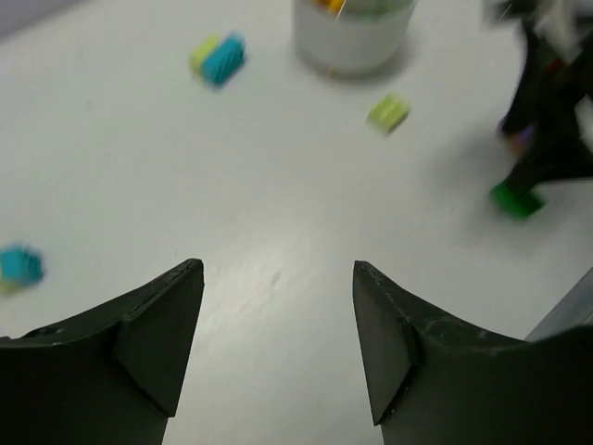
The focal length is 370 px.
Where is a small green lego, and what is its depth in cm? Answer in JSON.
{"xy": [392, 110], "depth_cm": 44.1}
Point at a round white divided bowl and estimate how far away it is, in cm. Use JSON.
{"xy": [353, 44], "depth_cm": 41.5}
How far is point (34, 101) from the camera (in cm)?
45.7
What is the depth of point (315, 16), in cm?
40.1
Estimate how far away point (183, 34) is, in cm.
50.3
